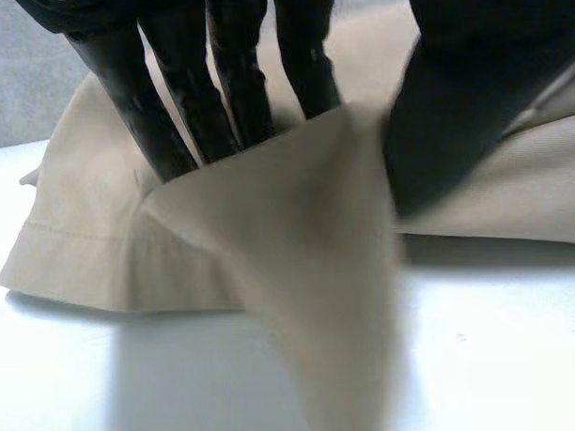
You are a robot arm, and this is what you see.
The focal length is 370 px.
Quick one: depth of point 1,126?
approximately 0.592 m

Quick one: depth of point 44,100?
approximately 0.592 m

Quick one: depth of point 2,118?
approximately 0.588 m

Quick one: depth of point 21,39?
approximately 0.552 m

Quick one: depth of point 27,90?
approximately 0.581 m

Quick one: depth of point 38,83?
approximately 0.580 m

